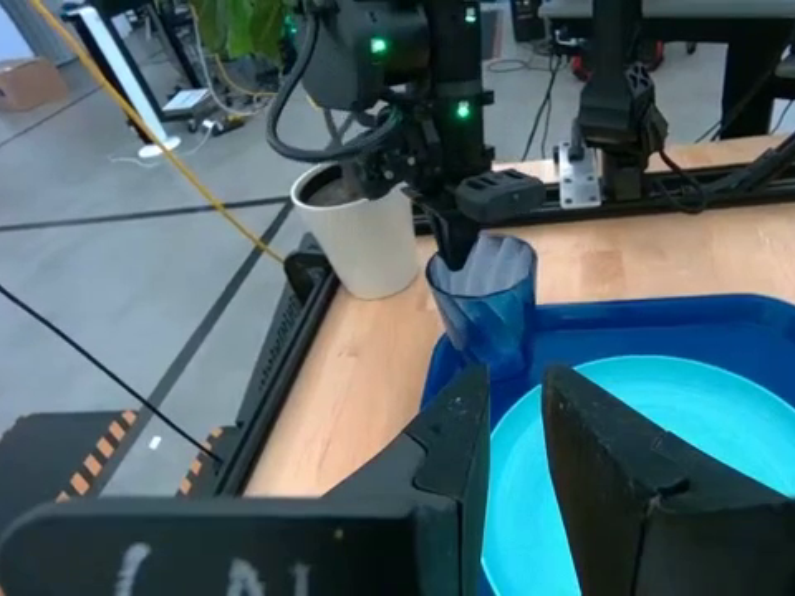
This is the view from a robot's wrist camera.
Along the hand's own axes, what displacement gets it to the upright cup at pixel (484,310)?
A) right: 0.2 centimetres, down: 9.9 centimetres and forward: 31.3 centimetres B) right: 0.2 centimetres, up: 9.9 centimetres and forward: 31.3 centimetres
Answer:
A
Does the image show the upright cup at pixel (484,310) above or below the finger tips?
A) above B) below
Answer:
A
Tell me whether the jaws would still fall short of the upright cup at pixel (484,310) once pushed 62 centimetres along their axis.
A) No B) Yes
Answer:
A
